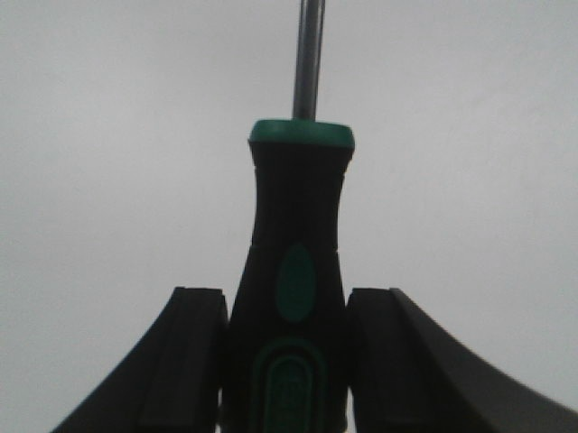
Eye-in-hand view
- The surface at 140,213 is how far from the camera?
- Roughly 13.5 inches from the viewpoint.
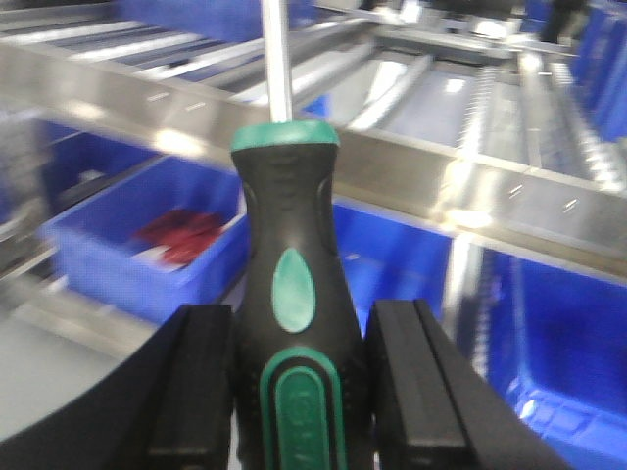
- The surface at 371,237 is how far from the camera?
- Roughly 50.3 inches from the viewpoint.
